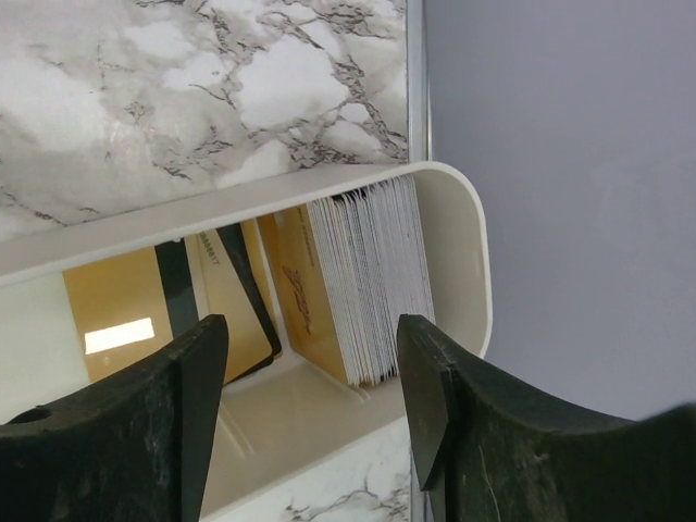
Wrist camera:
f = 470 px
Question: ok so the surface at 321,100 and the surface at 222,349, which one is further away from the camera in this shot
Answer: The farther one is the surface at 321,100.

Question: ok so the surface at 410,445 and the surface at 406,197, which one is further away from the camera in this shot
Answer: The farther one is the surface at 410,445.

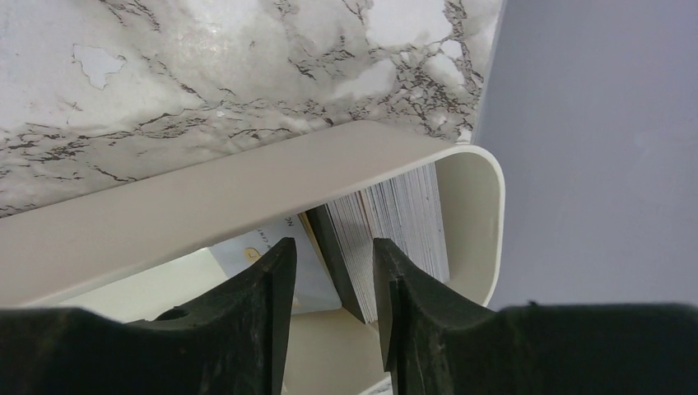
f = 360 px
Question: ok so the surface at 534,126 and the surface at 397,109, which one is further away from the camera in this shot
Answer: The farther one is the surface at 534,126.

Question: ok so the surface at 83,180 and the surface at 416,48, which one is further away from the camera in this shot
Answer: The farther one is the surface at 416,48.

